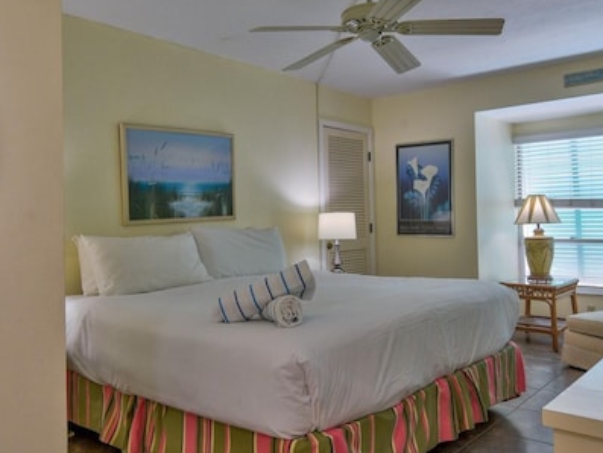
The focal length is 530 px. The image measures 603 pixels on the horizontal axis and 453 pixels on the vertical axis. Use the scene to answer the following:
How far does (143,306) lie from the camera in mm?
2746

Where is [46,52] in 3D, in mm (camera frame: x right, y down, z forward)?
(-674, -460, 1382)

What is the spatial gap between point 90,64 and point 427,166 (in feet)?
11.3

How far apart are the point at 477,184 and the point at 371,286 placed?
241cm

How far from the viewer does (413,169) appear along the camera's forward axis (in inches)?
221

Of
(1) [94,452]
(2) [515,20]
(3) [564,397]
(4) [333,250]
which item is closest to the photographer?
(3) [564,397]

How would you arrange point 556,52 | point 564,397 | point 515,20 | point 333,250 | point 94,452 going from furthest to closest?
point 333,250
point 556,52
point 515,20
point 94,452
point 564,397

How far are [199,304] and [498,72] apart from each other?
3.62 m

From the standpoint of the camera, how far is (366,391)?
7.25ft

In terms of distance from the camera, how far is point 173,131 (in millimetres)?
3914

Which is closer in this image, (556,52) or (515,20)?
(515,20)

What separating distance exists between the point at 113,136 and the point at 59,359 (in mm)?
2450

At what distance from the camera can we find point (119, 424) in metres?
2.70

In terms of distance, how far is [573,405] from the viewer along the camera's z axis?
1187 millimetres

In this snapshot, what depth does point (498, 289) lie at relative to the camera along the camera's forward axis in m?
3.33

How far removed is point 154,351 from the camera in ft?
7.92

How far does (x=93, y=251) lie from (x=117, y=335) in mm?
764

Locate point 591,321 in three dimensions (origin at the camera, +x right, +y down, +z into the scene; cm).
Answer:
(216, 70, 396)

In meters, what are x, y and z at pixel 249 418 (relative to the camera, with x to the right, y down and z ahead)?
(-0.20, 0.73, 2.05)

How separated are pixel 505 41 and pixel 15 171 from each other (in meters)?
3.69

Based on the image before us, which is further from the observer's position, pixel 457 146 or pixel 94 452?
pixel 457 146

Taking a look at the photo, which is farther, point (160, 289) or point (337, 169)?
point (337, 169)

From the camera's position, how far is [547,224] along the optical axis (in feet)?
17.8
